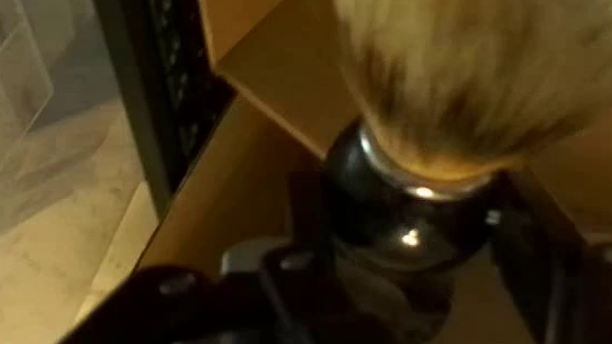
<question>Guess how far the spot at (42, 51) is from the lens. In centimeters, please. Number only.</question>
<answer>39.8</answer>
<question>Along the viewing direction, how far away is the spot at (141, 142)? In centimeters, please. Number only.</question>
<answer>36.1</answer>
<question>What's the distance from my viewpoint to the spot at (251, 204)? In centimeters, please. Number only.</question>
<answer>39.3</answer>
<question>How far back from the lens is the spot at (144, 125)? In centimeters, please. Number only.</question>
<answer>35.0</answer>
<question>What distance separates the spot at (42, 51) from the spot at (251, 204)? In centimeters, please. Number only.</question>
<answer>13.1</answer>
